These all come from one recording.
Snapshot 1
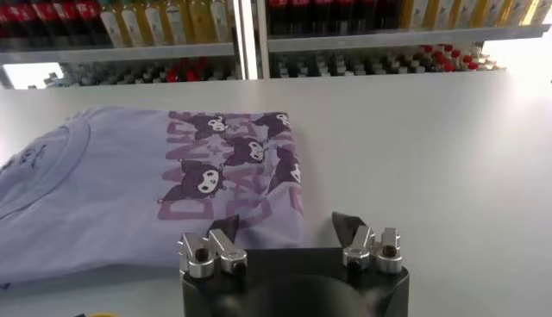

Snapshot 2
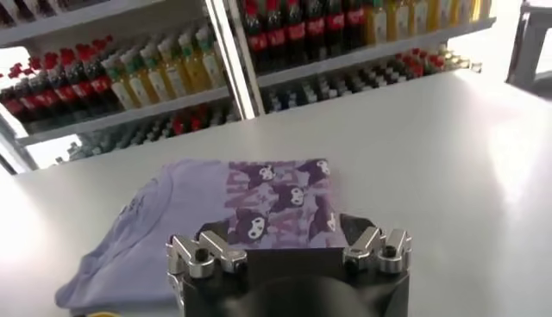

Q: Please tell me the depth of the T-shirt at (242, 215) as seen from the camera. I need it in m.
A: 0.332 m
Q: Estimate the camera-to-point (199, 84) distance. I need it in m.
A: 1.088 m
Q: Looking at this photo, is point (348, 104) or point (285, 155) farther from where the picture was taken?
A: point (348, 104)
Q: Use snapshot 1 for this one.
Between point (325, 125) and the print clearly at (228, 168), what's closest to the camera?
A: the print clearly at (228, 168)
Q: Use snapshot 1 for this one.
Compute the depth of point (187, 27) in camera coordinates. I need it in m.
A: 0.939 m
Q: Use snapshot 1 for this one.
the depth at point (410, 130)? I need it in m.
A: 0.331 m
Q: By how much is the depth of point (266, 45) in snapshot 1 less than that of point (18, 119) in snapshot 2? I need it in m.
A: 0.186 m
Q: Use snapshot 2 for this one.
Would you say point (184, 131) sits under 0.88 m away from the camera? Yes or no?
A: no
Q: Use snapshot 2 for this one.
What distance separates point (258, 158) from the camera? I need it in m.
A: 0.438 m
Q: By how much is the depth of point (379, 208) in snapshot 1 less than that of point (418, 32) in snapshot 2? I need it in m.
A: 0.762 m
